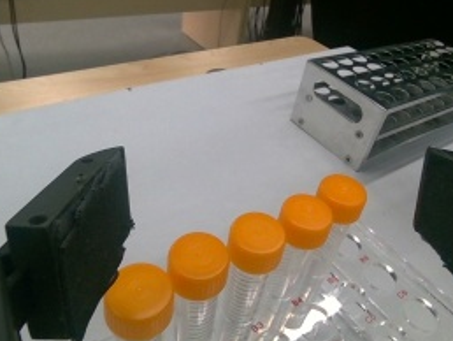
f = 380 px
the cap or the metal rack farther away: The metal rack.
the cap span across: 20 mm.
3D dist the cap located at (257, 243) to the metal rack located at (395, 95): 279 mm.
